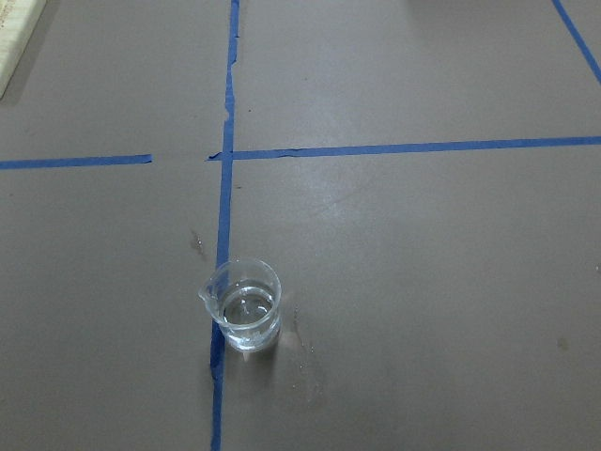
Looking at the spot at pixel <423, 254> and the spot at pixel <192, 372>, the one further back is the spot at pixel <423, 254>.
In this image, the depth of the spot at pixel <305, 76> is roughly 46.9 centimetres.
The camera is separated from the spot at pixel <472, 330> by 33.0 centimetres.
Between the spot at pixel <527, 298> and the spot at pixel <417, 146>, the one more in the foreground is the spot at pixel <527, 298>.
